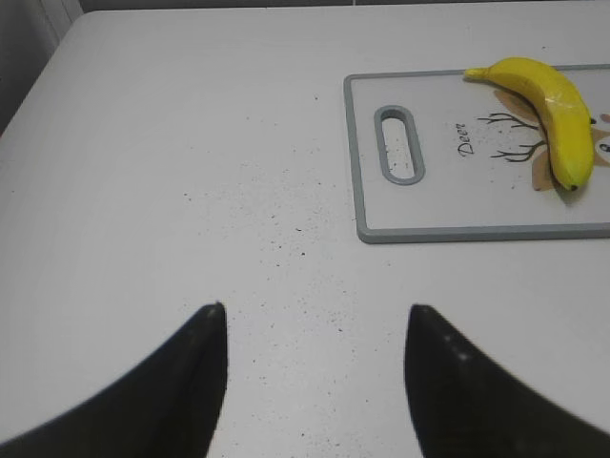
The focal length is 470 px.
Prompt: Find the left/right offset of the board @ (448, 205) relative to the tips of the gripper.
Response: right 12.0 cm

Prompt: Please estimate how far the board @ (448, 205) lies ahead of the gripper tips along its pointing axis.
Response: approx. 29.3 cm

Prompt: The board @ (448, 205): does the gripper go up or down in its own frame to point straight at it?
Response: down

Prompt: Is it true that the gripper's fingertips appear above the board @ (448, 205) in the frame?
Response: no

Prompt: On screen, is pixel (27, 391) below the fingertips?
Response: yes

